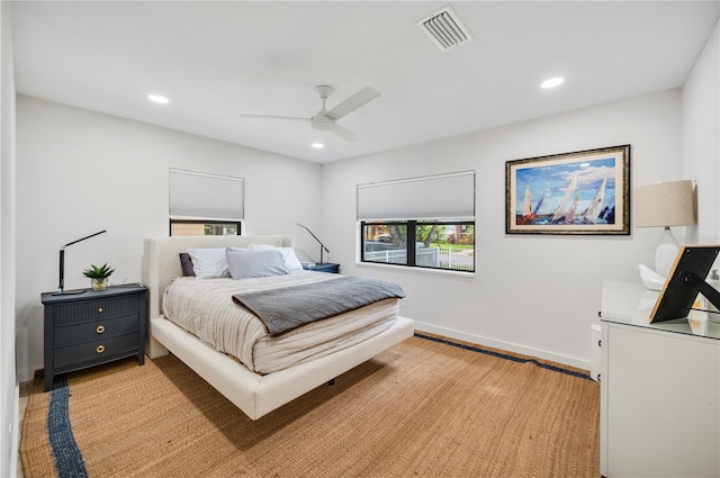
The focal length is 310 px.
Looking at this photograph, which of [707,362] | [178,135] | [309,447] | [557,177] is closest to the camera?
[707,362]

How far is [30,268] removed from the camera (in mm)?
2648

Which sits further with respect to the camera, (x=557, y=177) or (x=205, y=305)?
(x=557, y=177)

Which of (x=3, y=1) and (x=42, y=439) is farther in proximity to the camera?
(x=42, y=439)

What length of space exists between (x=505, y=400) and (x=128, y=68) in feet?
12.1

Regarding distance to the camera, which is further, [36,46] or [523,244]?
[523,244]

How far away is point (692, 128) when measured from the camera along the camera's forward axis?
2160 millimetres

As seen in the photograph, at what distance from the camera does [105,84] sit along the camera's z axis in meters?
2.42

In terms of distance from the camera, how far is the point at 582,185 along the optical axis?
2.82 m

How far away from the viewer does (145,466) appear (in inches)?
65.3

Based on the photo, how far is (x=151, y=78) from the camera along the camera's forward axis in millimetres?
2314

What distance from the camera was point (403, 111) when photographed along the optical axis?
2.96 meters

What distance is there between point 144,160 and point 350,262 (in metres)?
2.89

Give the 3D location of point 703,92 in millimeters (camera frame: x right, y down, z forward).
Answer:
(2174, -925, 1934)

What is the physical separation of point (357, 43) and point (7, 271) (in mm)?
2267

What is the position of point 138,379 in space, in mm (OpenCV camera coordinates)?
(-1874, 1192, 2592)

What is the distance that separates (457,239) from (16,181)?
427cm

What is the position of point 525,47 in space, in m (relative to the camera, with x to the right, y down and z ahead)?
(1.04, -1.20, 1.92)

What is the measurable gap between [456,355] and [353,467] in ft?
5.93

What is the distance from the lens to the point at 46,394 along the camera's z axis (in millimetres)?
2346

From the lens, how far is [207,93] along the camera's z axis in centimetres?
258

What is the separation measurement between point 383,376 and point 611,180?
265cm

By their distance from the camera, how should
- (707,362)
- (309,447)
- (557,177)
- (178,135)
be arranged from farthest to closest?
1. (178,135)
2. (557,177)
3. (309,447)
4. (707,362)
